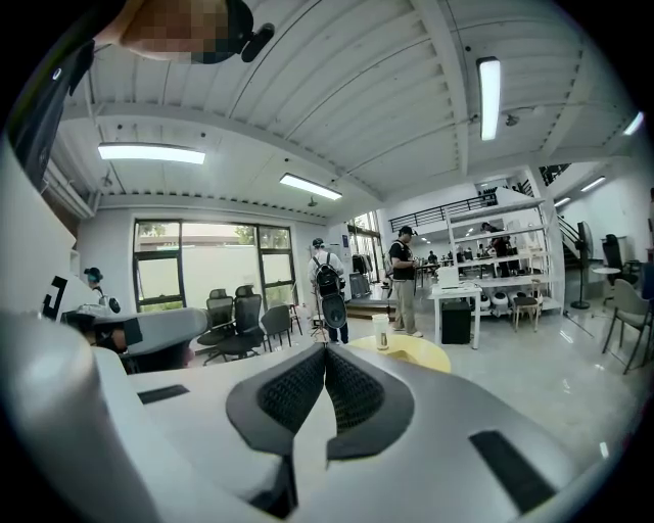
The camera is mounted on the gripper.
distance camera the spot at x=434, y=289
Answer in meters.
The spot at x=434, y=289 sits about 1.770 m away.
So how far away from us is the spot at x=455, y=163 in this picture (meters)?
I'd estimate 2.060 m.
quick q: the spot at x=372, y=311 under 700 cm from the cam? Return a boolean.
true
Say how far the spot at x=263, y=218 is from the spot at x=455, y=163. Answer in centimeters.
415.4 cm or so.
